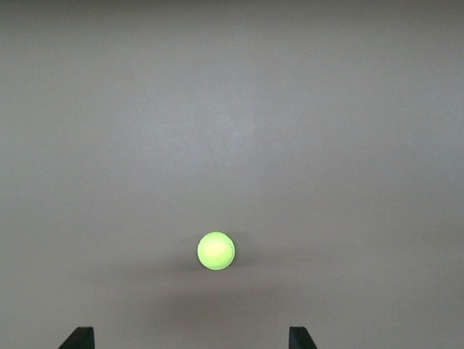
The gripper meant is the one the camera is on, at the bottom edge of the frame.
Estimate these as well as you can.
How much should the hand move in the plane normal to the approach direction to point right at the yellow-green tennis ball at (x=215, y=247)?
Right: 1.3 centimeters, down: 3.6 centimeters.

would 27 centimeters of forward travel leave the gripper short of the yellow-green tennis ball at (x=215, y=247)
Yes.

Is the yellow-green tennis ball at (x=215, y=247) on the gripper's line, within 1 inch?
No.

